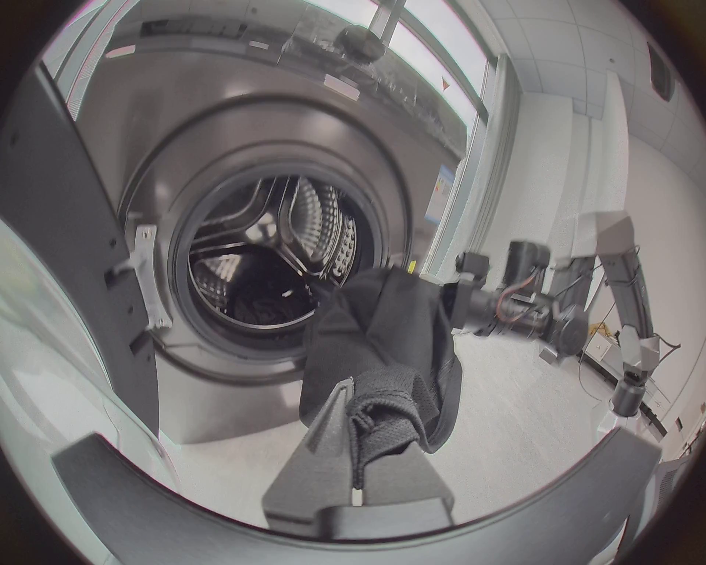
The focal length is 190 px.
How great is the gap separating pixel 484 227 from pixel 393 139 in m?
2.149

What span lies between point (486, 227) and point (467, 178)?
24.48 inches

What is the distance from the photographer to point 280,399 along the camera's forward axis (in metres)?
0.365

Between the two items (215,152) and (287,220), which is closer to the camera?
(215,152)

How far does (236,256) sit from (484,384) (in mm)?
1189

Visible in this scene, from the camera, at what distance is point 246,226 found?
430mm

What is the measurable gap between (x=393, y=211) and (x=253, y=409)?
1.600 feet

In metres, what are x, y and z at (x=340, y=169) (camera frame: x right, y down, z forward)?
(-0.016, -0.143, 0.223)

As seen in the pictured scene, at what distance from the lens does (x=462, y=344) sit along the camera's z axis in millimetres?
1086

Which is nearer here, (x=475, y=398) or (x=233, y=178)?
(x=233, y=178)

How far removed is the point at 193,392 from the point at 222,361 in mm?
90

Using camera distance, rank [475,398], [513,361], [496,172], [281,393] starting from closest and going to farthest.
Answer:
[281,393] → [475,398] → [513,361] → [496,172]

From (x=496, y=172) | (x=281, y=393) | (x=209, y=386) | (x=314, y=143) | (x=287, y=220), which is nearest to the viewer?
(x=314, y=143)

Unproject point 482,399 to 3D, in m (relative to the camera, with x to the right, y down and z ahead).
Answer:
(0.588, 0.541, 0.678)

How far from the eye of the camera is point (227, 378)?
0.878 feet

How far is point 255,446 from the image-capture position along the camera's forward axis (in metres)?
0.358

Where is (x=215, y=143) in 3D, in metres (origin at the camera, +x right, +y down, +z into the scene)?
(-0.137, -0.137, 0.136)

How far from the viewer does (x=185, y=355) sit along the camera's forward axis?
0.213 m

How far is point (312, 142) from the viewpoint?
0.191m

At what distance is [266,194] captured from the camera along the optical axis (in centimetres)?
42.3

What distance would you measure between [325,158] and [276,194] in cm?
28.8

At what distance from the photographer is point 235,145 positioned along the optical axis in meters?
0.149
